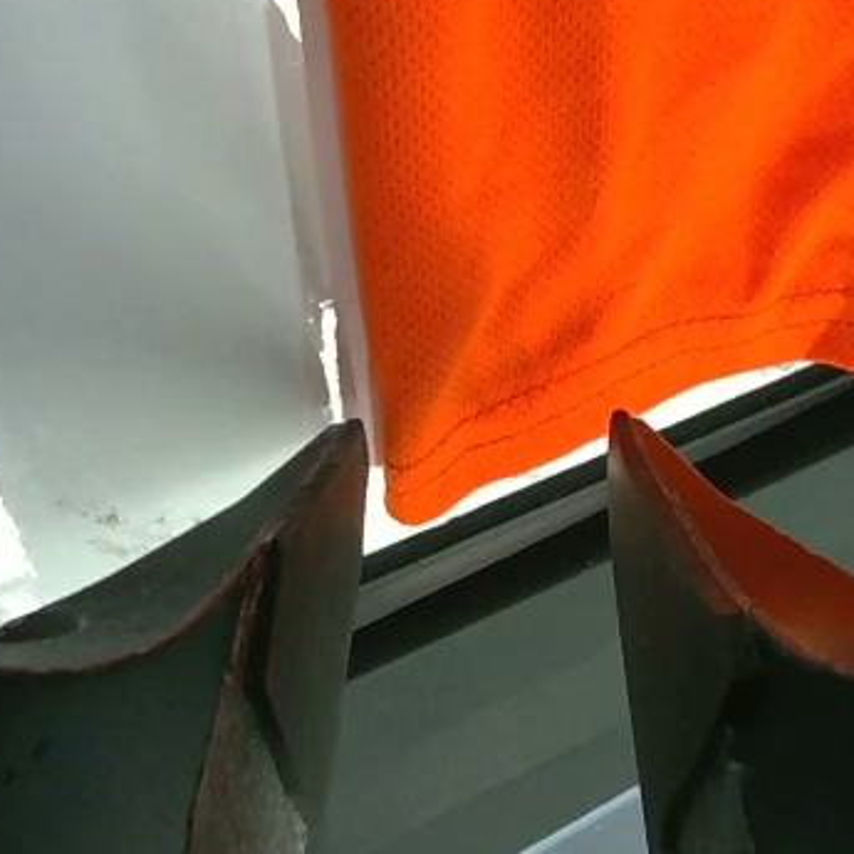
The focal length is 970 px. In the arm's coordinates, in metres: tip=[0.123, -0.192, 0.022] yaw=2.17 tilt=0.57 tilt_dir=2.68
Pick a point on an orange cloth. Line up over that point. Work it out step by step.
Orange cloth: at (761, 35)
Going straight down, the gripper lands at: (454, 411)
Error right in the image ≈ 0.056 m
Error up in the image ≈ 0.052 m
Image right, in the arm's axes = (cos(yaw), sin(yaw)) = (cos(2.17), sin(2.17)) = (-0.564, 0.826)
Image up, in the arm's axes = (-sin(yaw), cos(yaw)) = (-0.826, -0.564)
Move = error right × image right + error up × image up = 0.056 × (-0.564, 0.826) + 0.052 × (-0.826, -0.564) = (-0.075, 0.017) m
New position = tip + move = (0.123, -0.192) + (-0.075, 0.017) = (0.048, -0.175) m
Length of the move = √((-0.075)² + 0.017²) = 0.077 m
Lined up already (within 0.02 m)? 0.077 ≥ 0.02, so no
